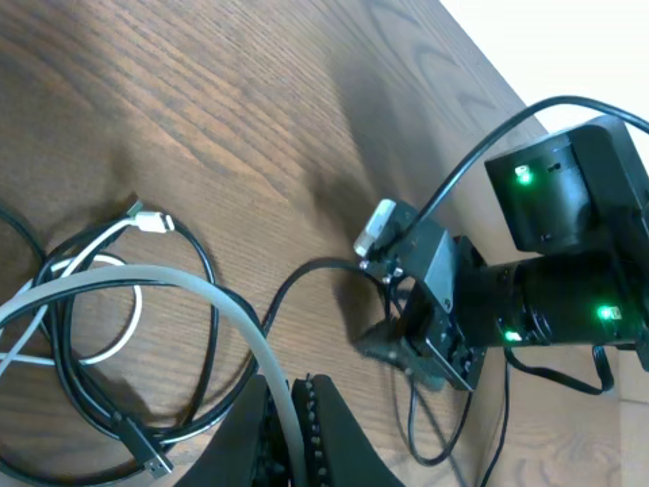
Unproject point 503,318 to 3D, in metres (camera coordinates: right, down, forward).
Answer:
(0.112, 0.047, 0.284)

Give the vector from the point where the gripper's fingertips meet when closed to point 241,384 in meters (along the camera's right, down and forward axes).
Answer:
(-0.051, 0.065, 0.210)

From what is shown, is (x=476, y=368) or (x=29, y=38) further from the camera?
(x=476, y=368)

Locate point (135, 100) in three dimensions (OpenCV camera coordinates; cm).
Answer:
(-12.0, -9.1, 27.0)

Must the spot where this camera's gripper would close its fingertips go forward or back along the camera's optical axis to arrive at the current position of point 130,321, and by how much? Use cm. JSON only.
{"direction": "forward", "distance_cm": 16.0}

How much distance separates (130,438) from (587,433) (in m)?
0.832

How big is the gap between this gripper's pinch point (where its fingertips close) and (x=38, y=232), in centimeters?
19.9

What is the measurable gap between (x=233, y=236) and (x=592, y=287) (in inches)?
8.74

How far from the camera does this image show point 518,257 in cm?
65.8

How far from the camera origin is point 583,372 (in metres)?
0.810

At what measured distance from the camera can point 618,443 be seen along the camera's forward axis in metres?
0.922

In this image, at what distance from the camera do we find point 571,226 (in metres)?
0.241

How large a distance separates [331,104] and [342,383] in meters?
0.247

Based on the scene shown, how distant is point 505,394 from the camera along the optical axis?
588 millimetres

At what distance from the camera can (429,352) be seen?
30.0 cm

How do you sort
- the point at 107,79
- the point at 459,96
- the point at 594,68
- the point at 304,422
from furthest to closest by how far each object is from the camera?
the point at 594,68 > the point at 459,96 > the point at 107,79 > the point at 304,422

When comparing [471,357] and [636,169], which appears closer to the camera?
[636,169]

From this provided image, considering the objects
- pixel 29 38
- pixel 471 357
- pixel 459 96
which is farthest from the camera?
pixel 459 96

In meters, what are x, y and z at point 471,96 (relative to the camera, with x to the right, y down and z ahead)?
(0.194, -0.196, 0.602)

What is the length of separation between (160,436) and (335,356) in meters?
0.162

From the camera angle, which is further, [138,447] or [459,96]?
[459,96]

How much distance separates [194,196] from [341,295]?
159mm

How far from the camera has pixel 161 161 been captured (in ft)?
0.912

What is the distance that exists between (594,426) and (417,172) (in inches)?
26.03

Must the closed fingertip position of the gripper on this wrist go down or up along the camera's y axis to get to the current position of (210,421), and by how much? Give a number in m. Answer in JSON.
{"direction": "down", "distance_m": 0.082}

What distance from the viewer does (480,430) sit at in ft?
1.762

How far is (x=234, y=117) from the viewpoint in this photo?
323mm
